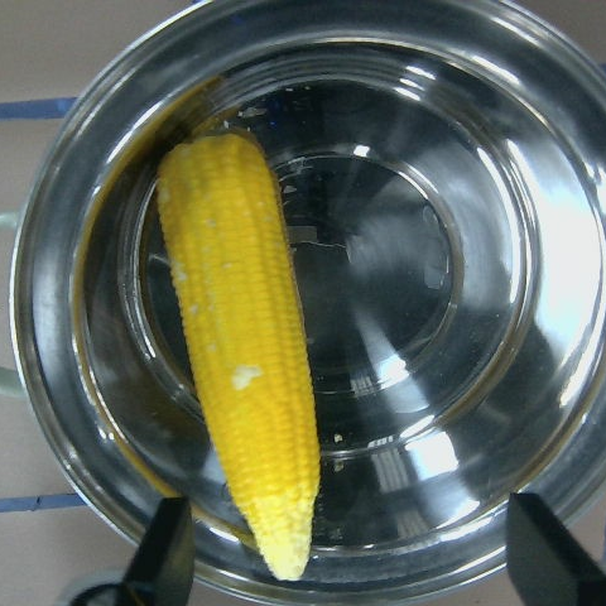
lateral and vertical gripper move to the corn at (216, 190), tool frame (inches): 1.7 left; 3.6 up
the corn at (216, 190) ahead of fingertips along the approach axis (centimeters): 5.8
